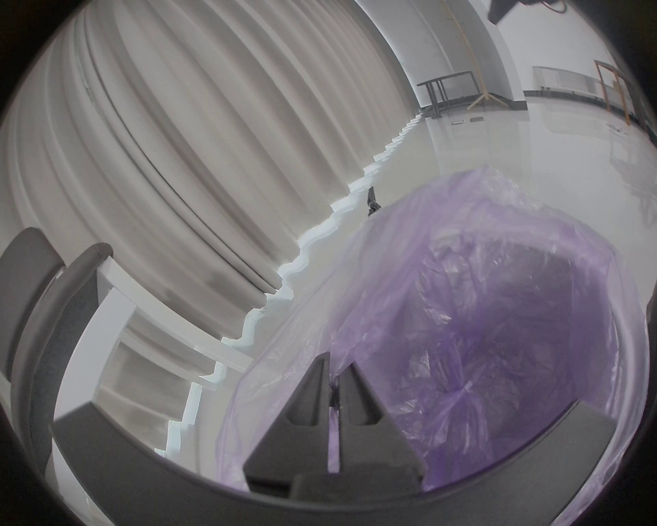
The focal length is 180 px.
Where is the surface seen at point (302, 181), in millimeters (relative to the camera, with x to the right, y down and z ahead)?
(-106, -340, 691)

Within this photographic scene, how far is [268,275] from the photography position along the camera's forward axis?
23.11 inches

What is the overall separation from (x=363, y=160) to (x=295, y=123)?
528 mm

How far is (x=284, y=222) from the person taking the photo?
2.431 feet

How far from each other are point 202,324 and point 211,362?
5.43 inches

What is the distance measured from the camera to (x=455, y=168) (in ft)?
2.061

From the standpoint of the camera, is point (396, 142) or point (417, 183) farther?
point (396, 142)

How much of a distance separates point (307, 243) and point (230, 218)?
1.157 ft

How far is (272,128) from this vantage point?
55.6 centimetres

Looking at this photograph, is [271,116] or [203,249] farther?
[271,116]

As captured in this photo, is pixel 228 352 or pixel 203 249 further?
pixel 203 249

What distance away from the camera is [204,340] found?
213 millimetres

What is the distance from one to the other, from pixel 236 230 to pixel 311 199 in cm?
33.9

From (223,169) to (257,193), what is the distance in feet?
0.502

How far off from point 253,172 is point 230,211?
185mm

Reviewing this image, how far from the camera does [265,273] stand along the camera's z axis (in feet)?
1.894

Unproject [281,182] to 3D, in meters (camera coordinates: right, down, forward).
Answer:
(-0.190, -0.335, 0.674)

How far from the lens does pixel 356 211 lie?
2.559 feet

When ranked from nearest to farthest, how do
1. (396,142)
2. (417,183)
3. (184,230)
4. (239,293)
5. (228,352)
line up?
(228,352) → (184,230) → (239,293) → (417,183) → (396,142)

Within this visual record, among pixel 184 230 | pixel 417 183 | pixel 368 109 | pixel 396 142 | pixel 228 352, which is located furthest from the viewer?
pixel 396 142

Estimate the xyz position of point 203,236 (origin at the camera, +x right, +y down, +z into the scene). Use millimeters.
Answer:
(-362, -78, 445)

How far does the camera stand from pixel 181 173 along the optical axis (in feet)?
1.269

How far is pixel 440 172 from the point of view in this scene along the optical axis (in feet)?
2.150
